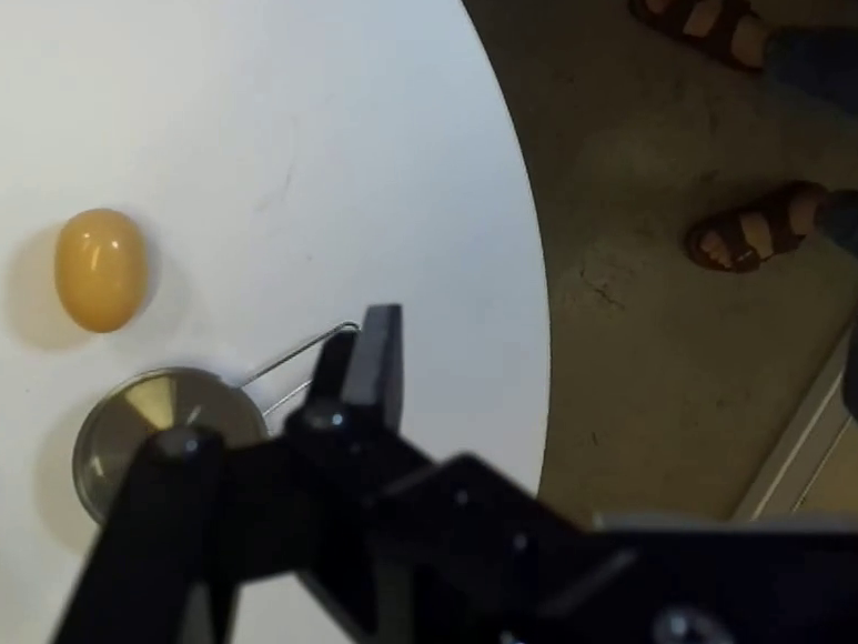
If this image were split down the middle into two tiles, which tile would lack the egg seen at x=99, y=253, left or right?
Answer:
Right.
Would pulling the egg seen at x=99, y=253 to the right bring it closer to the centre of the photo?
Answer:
Yes.
